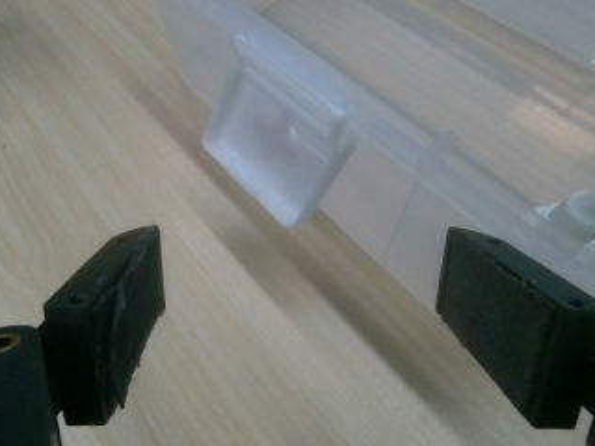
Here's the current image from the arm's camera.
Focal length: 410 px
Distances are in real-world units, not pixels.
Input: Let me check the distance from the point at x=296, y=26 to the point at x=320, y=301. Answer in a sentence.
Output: From the point at x=296, y=26 to the point at x=320, y=301 it is 22.2 cm.
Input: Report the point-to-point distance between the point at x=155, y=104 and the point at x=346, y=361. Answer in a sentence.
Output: The segment joining the point at x=155, y=104 and the point at x=346, y=361 has a length of 21.4 cm.
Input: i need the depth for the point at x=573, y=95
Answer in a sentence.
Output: In camera coordinates, the point at x=573, y=95 has a depth of 28.1 cm.
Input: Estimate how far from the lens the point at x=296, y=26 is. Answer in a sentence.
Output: Measured from the camera, the point at x=296, y=26 is 31.7 cm away.
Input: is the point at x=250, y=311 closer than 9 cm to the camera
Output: No.
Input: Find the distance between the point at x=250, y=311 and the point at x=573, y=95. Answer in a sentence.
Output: In the real scene, the point at x=250, y=311 and the point at x=573, y=95 are separated by 25.4 cm, point to point.
